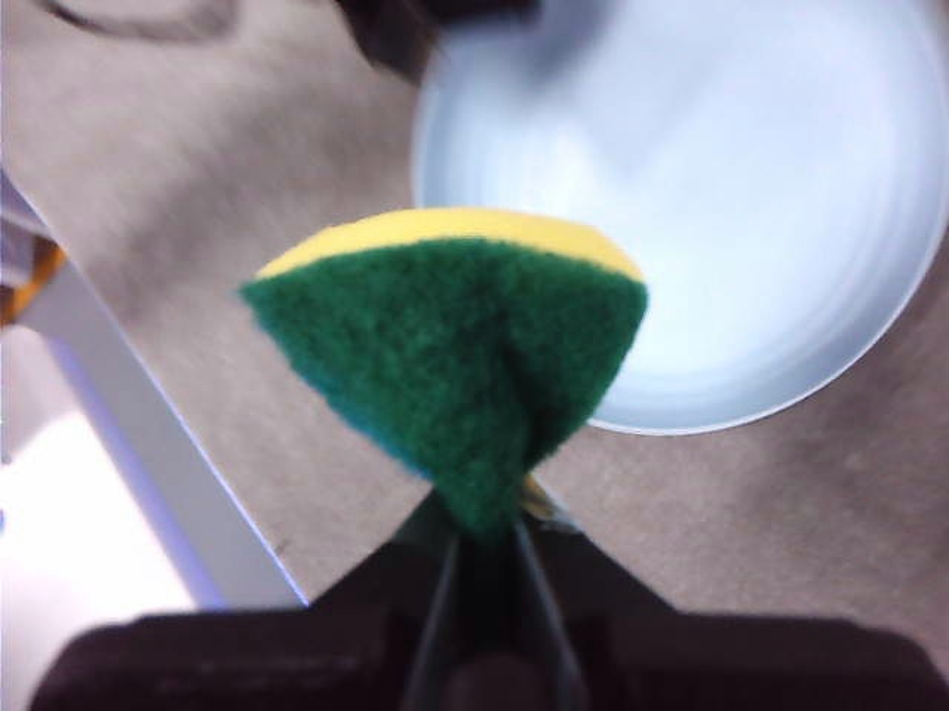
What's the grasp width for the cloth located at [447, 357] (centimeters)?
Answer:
4.6 centimeters
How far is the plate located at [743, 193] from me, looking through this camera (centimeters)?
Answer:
29.3 centimeters
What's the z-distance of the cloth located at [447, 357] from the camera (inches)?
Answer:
3.6 inches
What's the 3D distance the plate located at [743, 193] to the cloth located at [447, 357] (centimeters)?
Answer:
24.3 centimeters
